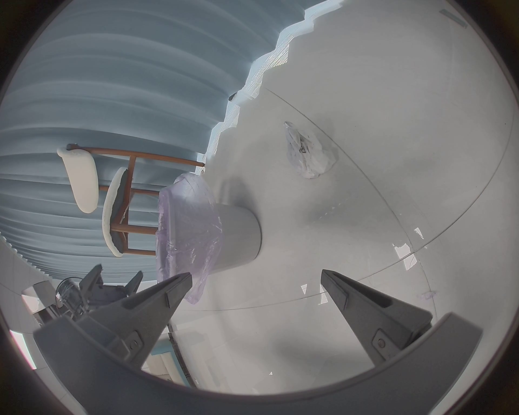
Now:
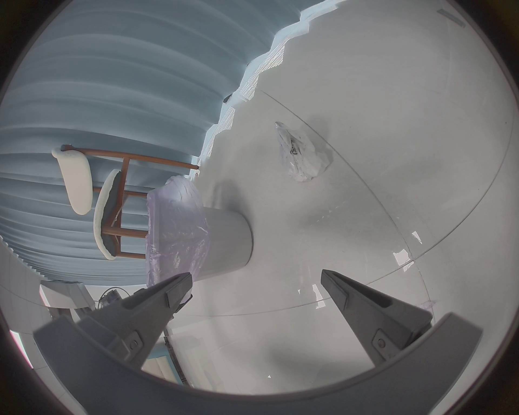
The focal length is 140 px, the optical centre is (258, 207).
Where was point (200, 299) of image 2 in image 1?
[207, 294]
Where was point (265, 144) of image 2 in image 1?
[272, 142]
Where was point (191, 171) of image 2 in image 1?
[197, 168]
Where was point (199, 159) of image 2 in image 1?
[205, 156]
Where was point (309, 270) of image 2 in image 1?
[316, 263]
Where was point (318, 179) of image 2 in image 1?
[324, 176]
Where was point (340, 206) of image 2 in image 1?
[346, 201]
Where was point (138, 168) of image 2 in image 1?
[144, 166]
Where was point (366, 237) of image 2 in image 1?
[370, 230]
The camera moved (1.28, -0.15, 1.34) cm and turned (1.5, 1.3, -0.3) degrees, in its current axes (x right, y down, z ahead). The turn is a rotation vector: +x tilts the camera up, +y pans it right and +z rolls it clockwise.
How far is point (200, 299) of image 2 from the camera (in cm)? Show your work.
Same point in image 1: (207, 294)
Lens distortion: too large to triangulate
Depth by eye ~ 62.1 cm
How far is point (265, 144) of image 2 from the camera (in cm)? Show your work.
Same point in image 1: (272, 142)
Lens distortion: small
Without the rotation = (272, 142) rotated by (-1.5, -1.3, 0.3) degrees = (269, 147)
Parallax in x = 269 - 265 = 4 px, too small to triangulate
Depth by eye ~ 37.3 cm
